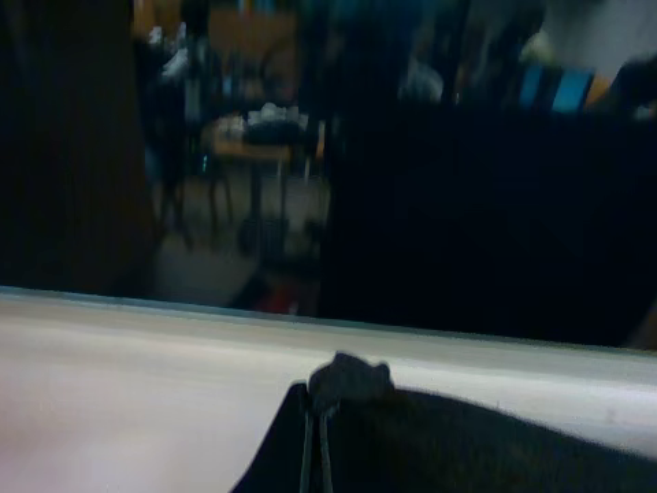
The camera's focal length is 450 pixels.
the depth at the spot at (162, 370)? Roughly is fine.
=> 37cm
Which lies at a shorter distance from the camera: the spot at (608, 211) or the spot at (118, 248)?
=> the spot at (608, 211)
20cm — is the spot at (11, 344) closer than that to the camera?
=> no
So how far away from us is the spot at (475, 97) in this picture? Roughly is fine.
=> 31cm
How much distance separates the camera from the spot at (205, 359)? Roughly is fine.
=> 37cm
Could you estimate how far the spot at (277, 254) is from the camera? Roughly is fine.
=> 38cm
